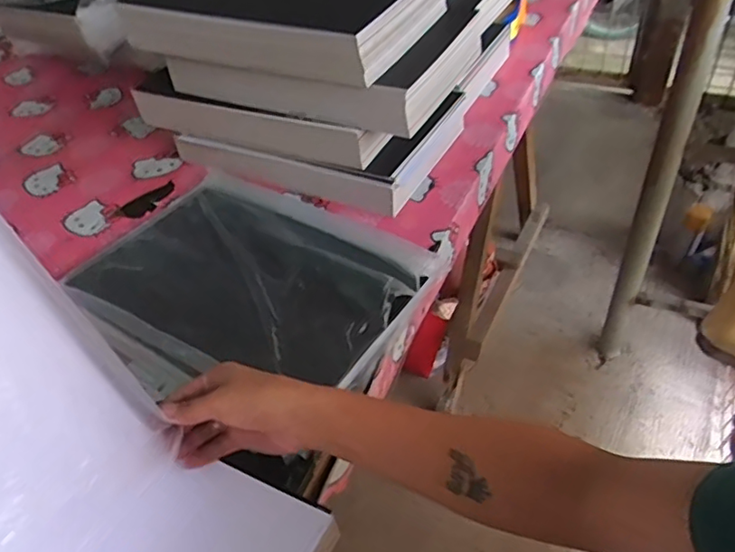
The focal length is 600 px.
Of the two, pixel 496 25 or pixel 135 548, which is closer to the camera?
pixel 135 548

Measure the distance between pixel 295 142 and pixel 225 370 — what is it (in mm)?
438

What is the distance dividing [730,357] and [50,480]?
1.725 metres

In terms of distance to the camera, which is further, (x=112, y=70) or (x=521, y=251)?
(x=521, y=251)

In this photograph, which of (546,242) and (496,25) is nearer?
(496,25)

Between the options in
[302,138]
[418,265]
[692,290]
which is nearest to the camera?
[418,265]

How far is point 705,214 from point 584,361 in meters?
0.767

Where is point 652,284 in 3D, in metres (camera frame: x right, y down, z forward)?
(0.955, 0.029, 2.003)

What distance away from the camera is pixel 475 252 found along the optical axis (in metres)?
1.434

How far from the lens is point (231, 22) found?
29.73 inches

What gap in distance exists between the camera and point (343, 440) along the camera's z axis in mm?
457

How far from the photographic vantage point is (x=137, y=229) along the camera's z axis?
0.819 meters

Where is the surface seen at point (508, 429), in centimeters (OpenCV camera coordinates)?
(10.7, 11.7, 45.5)

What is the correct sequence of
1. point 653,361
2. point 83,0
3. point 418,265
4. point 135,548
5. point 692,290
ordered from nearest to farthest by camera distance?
point 135,548 < point 418,265 < point 83,0 < point 653,361 < point 692,290

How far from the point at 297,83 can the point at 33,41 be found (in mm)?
847

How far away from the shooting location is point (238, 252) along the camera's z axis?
740mm

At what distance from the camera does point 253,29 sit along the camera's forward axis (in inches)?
29.36

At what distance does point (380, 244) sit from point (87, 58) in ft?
3.103

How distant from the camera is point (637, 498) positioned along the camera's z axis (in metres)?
0.374

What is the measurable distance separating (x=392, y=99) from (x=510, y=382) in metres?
1.206

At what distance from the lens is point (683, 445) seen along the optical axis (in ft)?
5.273

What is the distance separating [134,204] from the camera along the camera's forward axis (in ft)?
2.941

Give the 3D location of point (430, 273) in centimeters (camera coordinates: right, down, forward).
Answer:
(7.5, -0.3, 70.6)
